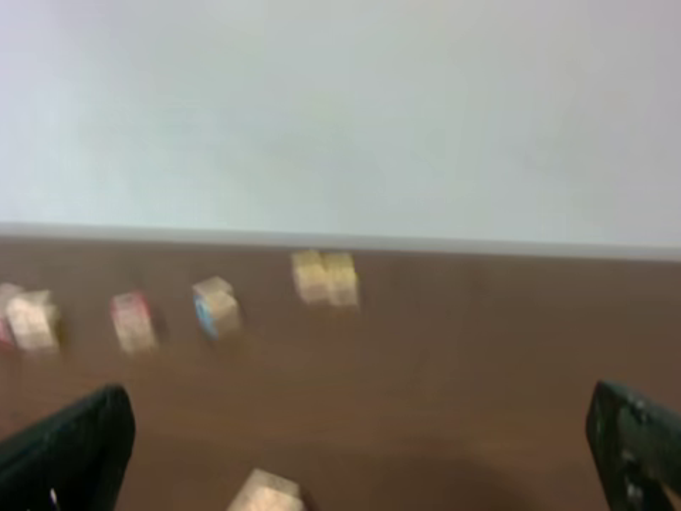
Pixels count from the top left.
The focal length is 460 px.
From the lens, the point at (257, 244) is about 64.2 centimeters away.
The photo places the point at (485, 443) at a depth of 32.9 centimeters.
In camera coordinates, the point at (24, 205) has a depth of 66.2 centimeters.
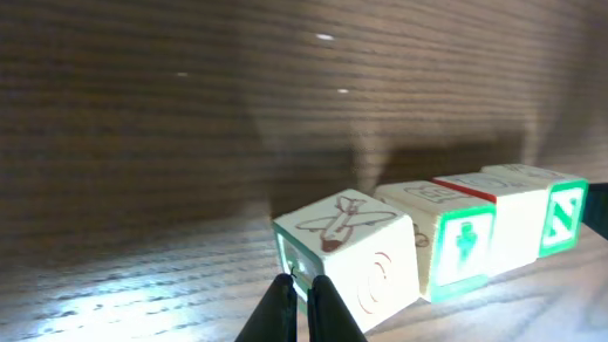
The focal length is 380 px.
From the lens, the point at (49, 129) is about 8.5 centimeters away.
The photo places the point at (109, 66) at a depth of 8.8 centimeters.
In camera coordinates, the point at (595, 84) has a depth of 20.6 centimeters.
